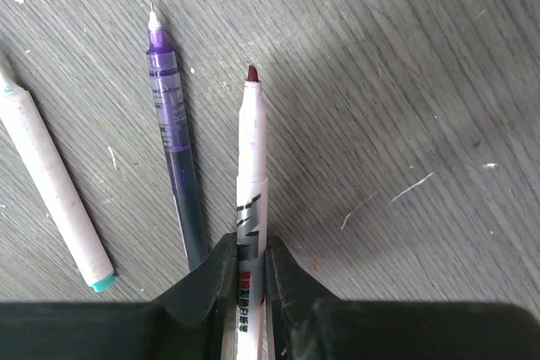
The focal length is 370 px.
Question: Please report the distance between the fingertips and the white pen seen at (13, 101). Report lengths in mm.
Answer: 104 millimeters

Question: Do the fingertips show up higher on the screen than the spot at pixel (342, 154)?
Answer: no

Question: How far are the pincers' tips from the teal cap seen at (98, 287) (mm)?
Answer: 78 millimeters

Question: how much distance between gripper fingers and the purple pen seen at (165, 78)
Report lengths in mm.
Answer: 70 millimeters

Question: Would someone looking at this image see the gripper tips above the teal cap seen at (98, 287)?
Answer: yes

